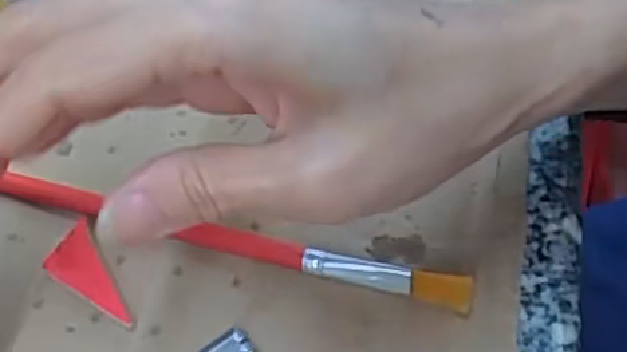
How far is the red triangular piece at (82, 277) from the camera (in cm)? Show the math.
Edge pixels: (79, 219), (129, 327)
Real size ≈ 3.7 cm
Size in the image = √((129 - 79)² + (327 - 219)²) = 119 px
Focal length ≈ 820 px
Depth = focal length · real size / size in the image = 820 · 3.7 / 119 = 25.5 cm
